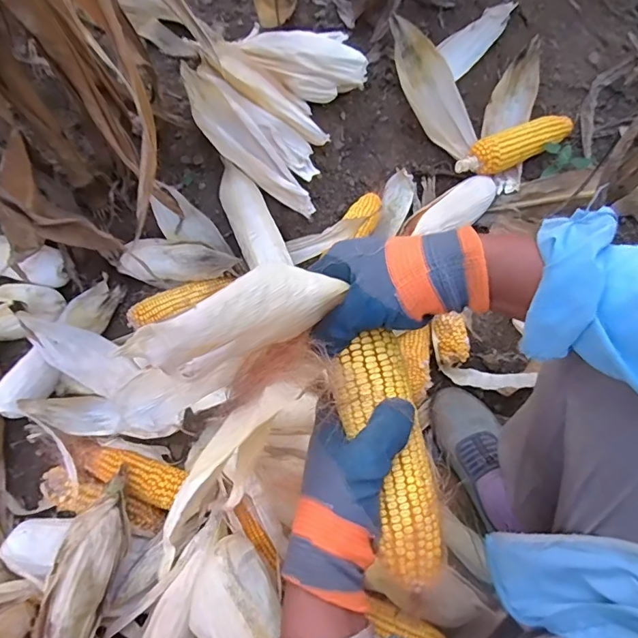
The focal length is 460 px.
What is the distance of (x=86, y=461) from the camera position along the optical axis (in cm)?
61.5

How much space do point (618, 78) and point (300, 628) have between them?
101.7 centimetres

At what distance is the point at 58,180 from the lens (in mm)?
644

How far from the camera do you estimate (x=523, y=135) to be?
2.522 feet

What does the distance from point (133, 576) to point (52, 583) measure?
8.8cm

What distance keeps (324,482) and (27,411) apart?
48.7cm

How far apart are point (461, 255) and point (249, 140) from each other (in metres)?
0.51

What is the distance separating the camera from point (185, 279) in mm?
677

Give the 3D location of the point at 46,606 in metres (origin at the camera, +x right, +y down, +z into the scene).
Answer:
(-0.313, 0.330, 0.533)

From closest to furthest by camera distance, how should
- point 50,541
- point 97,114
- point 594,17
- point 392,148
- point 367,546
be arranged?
1. point 367,546
2. point 97,114
3. point 50,541
4. point 392,148
5. point 594,17

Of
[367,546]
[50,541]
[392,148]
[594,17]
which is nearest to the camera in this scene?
[367,546]

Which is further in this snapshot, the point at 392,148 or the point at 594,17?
the point at 594,17

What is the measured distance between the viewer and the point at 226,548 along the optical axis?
542 millimetres

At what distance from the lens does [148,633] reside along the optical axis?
22.00 inches

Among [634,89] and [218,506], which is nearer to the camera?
[218,506]

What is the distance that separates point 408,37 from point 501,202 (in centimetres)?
30.2

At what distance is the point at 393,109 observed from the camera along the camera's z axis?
80.8 centimetres

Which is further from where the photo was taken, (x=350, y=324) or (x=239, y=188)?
(x=239, y=188)

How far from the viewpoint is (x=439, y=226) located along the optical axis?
2.334 ft

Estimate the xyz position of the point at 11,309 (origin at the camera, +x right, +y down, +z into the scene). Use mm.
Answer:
(-413, -13, 625)

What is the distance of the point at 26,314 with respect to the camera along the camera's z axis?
24.42 inches

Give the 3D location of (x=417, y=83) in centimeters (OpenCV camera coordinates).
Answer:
(16.3, -39.0, 76.9)

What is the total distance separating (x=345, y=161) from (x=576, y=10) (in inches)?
21.86
